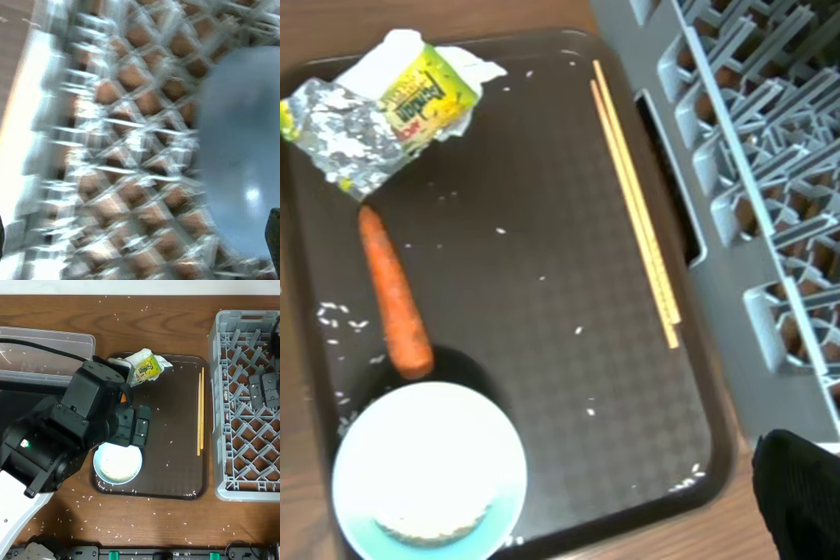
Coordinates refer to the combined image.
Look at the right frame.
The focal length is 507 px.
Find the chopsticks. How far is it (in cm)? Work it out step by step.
Location: (637, 202)
Endpoints: (593, 63), (678, 344)
Size in pixels = √((678 - 593)² + (344 - 63)²) = 294 px
Real size ≈ 25.5 cm
Distance = focal length · real size / size in pixels = 507 · 25.5 / 294 = 44.0 cm
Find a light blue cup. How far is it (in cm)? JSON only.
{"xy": [428, 482], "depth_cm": 35.1}
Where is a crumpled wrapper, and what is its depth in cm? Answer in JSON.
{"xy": [378, 109], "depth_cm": 39.3}
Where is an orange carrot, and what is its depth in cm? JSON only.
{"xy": [395, 292], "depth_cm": 36.3}
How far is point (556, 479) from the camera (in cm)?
37.5
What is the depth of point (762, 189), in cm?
43.9
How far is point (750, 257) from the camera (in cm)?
35.2
